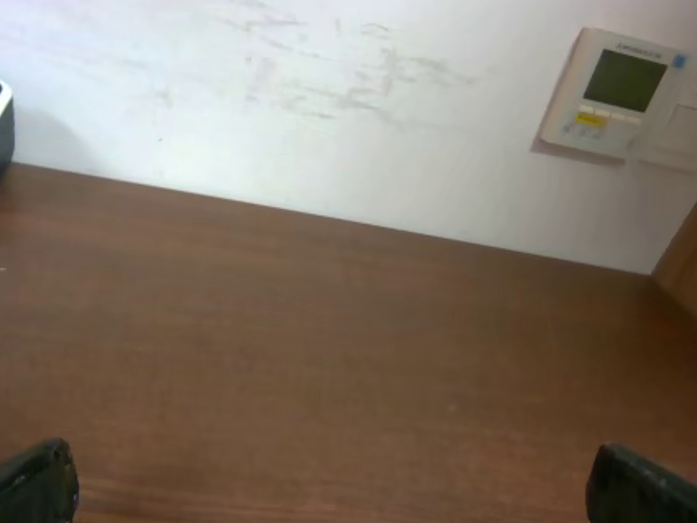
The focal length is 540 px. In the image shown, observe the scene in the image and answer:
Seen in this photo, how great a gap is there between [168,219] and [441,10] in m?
0.353

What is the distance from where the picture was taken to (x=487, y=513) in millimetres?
311

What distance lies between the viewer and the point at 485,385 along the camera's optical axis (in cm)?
42.4

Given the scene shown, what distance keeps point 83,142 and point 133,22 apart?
140 millimetres

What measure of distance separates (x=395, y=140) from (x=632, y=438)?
378 mm

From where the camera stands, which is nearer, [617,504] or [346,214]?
[617,504]

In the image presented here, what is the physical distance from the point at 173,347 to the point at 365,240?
29.3cm

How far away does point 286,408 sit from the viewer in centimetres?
34.5

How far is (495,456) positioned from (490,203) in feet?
1.247

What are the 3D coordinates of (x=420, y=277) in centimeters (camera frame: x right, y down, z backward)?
(7.4, 1.7, -56.3)

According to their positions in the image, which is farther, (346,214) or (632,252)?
(632,252)

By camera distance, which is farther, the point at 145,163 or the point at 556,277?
the point at 556,277

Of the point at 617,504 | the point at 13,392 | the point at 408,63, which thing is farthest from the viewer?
the point at 408,63

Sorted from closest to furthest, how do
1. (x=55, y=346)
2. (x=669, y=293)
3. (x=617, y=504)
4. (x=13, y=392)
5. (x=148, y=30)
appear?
(x=617, y=504)
(x=13, y=392)
(x=55, y=346)
(x=148, y=30)
(x=669, y=293)

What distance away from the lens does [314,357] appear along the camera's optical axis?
39.9 centimetres

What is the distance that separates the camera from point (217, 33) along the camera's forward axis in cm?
53.8

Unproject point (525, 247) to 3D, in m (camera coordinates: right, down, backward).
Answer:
(0.230, -0.018, -0.706)

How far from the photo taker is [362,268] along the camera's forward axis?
546mm

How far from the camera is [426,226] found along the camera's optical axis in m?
0.673

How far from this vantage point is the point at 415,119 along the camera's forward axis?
60.6cm

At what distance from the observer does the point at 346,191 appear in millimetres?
637

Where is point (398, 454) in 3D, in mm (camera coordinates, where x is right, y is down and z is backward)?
(31, 122, -335)

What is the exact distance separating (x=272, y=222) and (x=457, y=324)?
9.08 inches
